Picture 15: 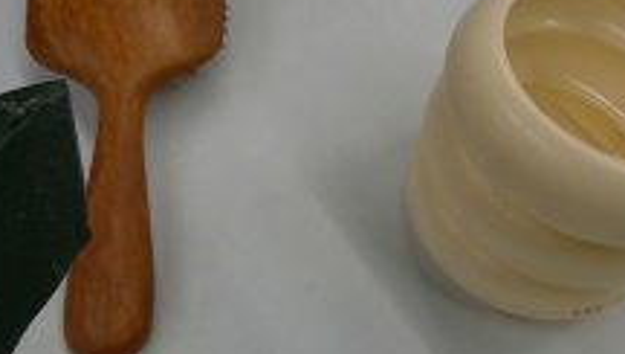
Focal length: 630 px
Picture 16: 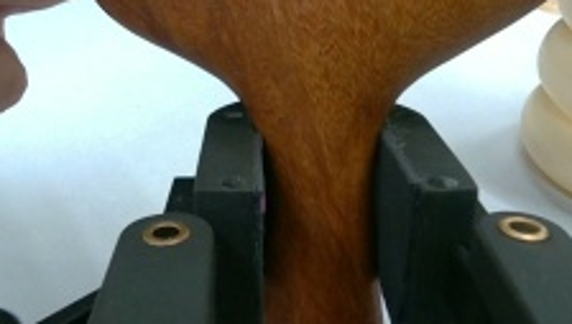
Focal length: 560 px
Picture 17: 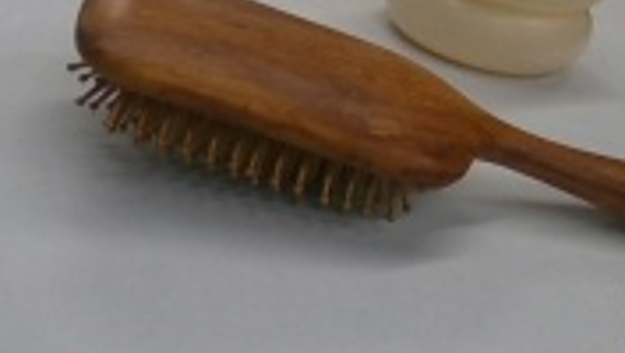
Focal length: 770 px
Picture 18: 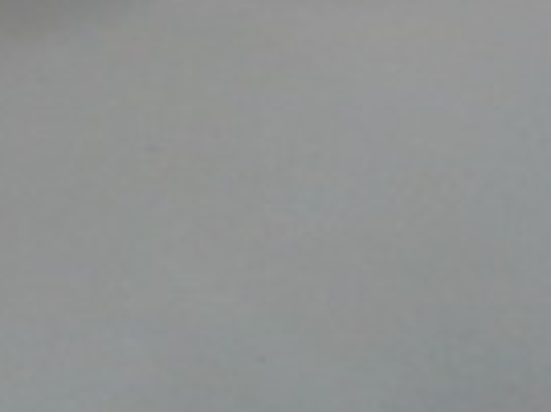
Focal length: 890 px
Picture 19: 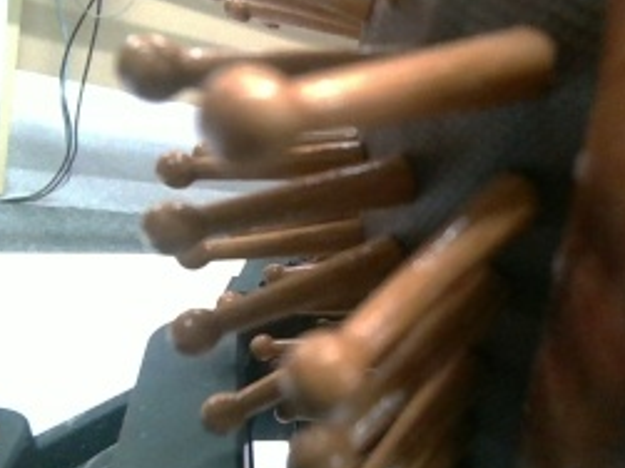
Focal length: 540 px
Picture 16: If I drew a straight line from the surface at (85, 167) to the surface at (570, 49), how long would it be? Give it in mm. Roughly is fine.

about 223mm

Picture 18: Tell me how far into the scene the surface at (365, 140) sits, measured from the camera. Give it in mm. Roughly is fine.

about 232mm

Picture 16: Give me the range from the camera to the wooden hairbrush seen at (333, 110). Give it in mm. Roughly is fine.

about 92mm

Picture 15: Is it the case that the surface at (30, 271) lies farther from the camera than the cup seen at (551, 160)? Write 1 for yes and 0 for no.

0

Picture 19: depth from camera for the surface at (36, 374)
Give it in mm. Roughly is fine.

about 255mm

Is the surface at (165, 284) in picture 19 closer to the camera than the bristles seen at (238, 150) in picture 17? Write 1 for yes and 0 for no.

0

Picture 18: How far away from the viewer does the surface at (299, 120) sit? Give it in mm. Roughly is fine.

about 240mm

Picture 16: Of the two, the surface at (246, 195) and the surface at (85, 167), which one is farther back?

the surface at (85, 167)

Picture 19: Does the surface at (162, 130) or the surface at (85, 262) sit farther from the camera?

the surface at (162, 130)

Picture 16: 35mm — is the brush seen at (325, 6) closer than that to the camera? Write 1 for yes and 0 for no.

0

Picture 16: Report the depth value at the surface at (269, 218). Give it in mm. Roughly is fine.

about 94mm

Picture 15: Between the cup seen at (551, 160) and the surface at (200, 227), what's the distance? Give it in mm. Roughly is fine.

about 141mm

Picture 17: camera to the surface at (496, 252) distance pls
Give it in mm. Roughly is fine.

about 263mm

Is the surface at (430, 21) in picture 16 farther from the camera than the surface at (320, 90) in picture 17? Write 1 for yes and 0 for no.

0

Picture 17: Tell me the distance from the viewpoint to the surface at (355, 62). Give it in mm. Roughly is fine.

about 250mm

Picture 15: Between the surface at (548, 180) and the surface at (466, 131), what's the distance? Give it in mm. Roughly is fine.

about 29mm

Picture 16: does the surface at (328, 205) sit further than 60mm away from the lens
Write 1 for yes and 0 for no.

1

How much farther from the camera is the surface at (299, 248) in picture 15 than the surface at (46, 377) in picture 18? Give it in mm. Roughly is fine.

76mm

